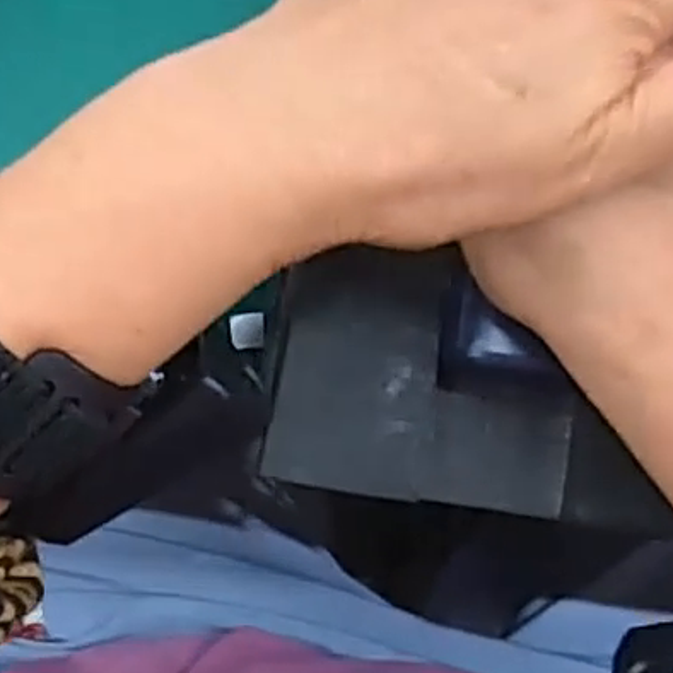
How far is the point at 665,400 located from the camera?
24.5cm

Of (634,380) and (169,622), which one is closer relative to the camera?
(634,380)

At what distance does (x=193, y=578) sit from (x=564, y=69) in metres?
0.34

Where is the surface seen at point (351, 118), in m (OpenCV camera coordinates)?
(0.002, -0.043, 0.206)

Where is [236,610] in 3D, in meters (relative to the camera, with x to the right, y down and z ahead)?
(-0.048, 0.131, 0.473)

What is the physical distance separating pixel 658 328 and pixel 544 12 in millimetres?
77

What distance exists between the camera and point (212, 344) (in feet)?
0.89

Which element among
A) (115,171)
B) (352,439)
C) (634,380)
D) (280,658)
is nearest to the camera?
(115,171)

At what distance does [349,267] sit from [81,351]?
4.11 inches

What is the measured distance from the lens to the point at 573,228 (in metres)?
0.24

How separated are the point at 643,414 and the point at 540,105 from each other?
8.4 cm

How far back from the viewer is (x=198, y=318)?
21.6cm

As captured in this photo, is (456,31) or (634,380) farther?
(634,380)

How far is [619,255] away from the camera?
0.24 meters

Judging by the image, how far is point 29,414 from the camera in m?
0.20

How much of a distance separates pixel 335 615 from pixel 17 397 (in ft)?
1.05

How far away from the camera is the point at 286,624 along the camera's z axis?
0.48 metres

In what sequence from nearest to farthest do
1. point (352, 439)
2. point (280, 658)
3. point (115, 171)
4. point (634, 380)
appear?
point (115, 171)
point (634, 380)
point (352, 439)
point (280, 658)

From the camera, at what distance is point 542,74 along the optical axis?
20.8 centimetres

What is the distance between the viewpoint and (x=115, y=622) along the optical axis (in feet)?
1.47

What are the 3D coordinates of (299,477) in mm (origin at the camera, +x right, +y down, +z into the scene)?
(-10, 39, 277)

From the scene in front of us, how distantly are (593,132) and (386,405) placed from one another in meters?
0.10
